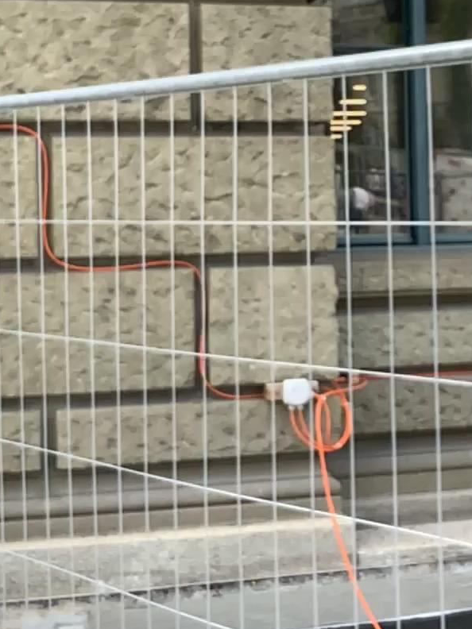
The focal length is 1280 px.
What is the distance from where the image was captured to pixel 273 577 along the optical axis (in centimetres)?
492

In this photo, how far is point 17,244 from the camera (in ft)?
15.5

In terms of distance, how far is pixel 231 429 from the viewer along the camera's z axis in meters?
4.95

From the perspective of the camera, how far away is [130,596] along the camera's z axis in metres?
4.90

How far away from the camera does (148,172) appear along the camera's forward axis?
474 cm

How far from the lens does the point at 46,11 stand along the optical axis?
471cm
